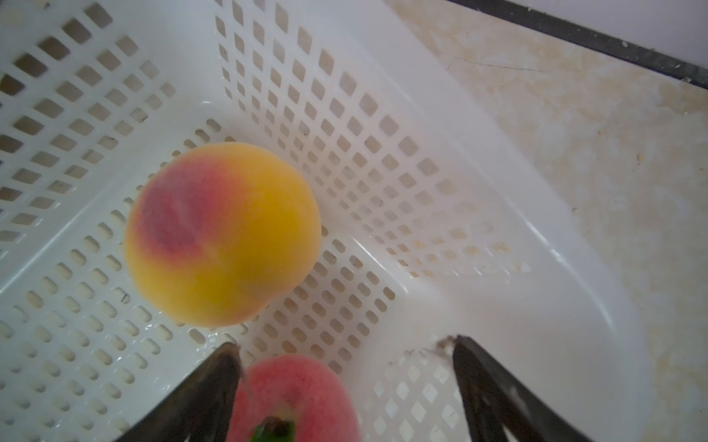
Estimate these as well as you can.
What's the z-distance of the surface at <318, 114> from the camera?
=> 113 millimeters
Figure out whether the surface at <523, 98> or the surface at <283, 320> is nearer the camera.
=> The surface at <283, 320>
ok so the surface at <566, 350> and the surface at <629, 274>, which one is further away from the camera in this shot
=> The surface at <629, 274>
